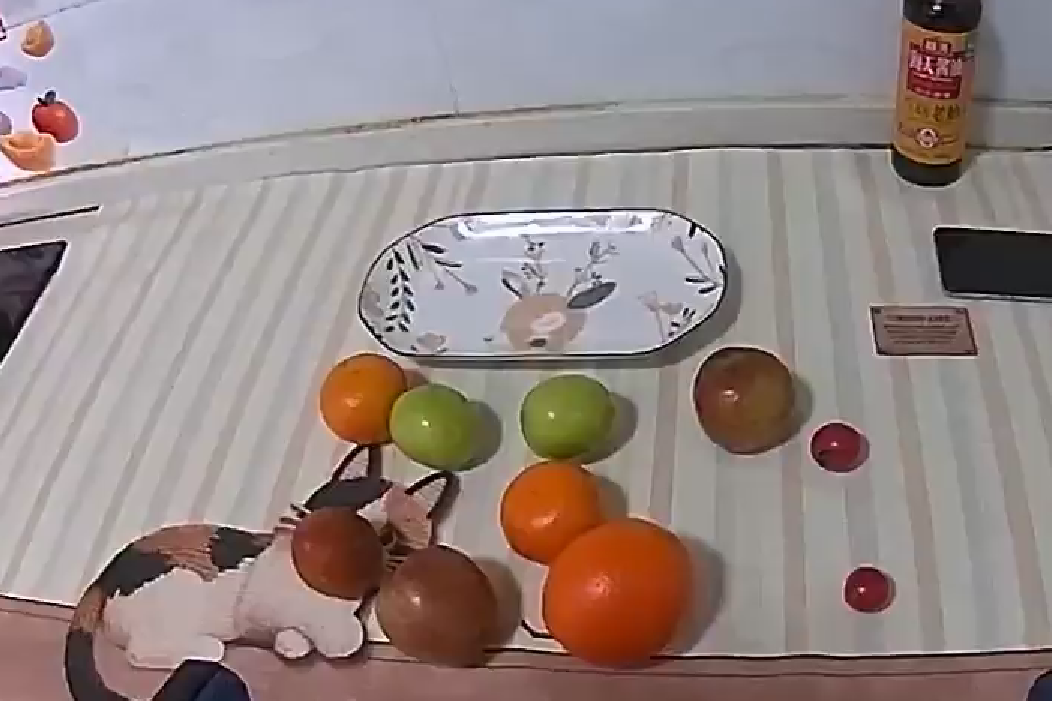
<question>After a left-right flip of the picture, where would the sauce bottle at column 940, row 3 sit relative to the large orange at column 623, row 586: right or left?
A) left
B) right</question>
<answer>A</answer>
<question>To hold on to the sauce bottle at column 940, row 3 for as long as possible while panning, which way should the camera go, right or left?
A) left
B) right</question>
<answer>B</answer>
